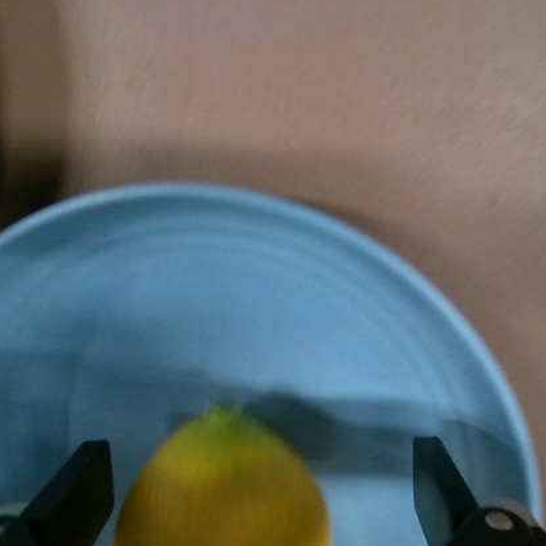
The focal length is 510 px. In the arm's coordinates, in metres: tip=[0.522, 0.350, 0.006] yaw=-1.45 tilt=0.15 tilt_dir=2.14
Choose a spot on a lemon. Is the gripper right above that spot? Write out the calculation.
Lemon: pixel (221, 501)
Spot straight below the gripper: (263, 444)
Gap right in the image ≈ -0.005 m
Gap up in the image ≈ 0.002 m
Image right, in the arm's axes = (cos(yaw), sin(yaw)) = (cos(-1.45), sin(-1.45)) = (0.121, -0.993)
Image up, in the arm's axes = (-sin(yaw), cos(yaw)) = (0.993, 0.121)
Move = gap right × image right + gap up × image up = -0.005 × (0.121, -0.993) + 0.002 × (0.993, 0.121) = (0.001, 0.005) m
New position = tip + move = (0.522, 0.350) + (0.001, 0.005) = (0.523, 0.355) m
Length of the move = √(0.001² + 0.005²) = 0.005 m
Lined up (within 0.02 m)? 0.005 < 0.02, so yes
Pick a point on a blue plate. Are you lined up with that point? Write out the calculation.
Blue plate: pixel (31, 322)
Spot straight below the gripper: (263, 444)
Gap right in the image ≈ -0.075 m
Gap up in the image ≈ 0.039 m
Image right, in the arm's axes = (cos(yaw), sin(yaw)) = (cos(-1.45), sin(-1.45)) = (0.121, -0.993)
Image up, in the arm's axes = (-sin(yaw), cos(yaw)) = (0.993, 0.121)
Move = gap right × image right + gap up × image up = -0.075 × (0.121, -0.993) + 0.039 × (0.993, 0.121) = (0.030, 0.079) m
New position = tip + move = (0.522, 0.350) + (0.030, 0.079) = (0.552, 0.429) m
Length of the move = √(0.030² + 0.079²) = 0.085 m
Lined up (within 0.02 m)? 0.085 ≥ 0.02, so no
